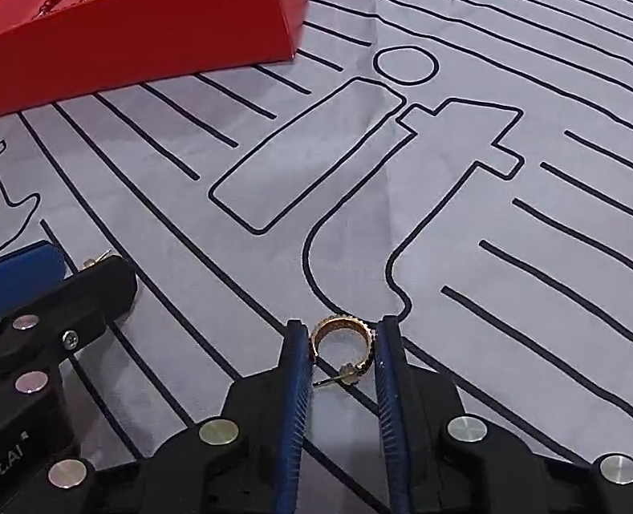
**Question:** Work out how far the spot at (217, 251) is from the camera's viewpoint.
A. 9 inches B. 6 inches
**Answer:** B

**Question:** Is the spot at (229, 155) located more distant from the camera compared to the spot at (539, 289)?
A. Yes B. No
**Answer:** A

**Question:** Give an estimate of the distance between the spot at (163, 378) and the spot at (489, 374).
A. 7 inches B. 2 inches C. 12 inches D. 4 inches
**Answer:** D

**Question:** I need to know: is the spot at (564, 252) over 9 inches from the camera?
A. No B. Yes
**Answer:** A

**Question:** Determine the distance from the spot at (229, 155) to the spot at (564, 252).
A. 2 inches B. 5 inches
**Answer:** B

